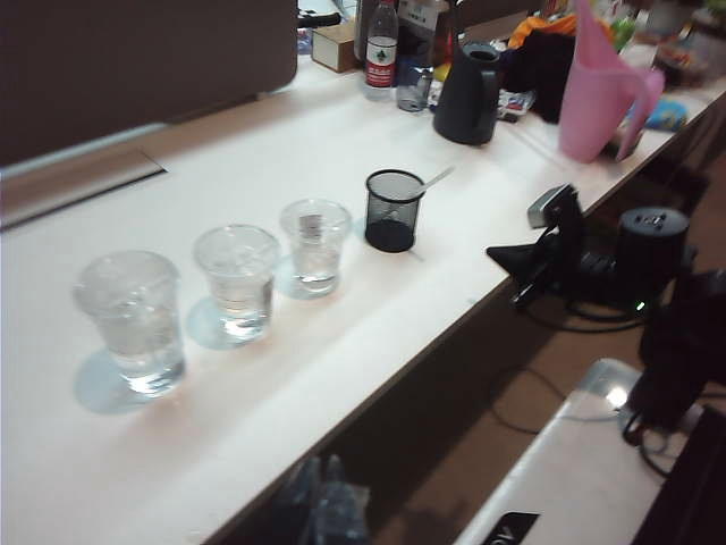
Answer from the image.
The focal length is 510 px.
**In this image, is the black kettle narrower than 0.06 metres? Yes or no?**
No.

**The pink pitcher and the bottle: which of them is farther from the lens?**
bottle

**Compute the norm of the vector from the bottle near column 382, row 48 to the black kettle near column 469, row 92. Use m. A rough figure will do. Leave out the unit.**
0.25

